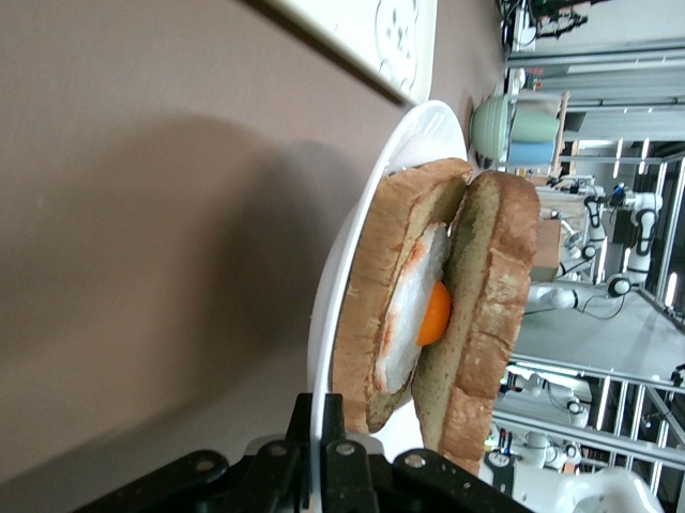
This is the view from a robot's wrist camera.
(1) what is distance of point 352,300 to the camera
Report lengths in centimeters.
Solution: about 16.0 centimeters
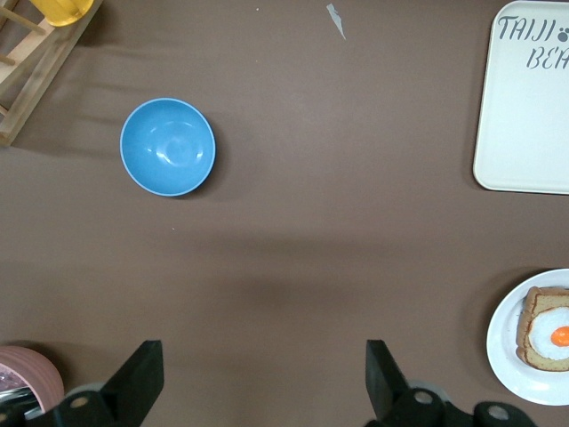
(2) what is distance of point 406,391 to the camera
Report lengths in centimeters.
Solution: about 11.0 centimeters
